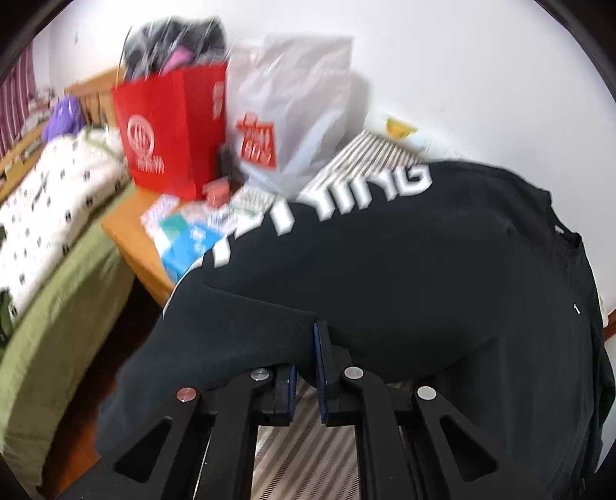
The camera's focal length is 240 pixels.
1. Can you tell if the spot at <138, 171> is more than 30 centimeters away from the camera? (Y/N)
Y
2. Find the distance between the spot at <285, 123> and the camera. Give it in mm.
320
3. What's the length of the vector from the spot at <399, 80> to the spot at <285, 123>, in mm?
220
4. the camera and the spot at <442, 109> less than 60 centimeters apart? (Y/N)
Y
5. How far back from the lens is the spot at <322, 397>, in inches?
2.9
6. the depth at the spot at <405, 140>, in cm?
32.3
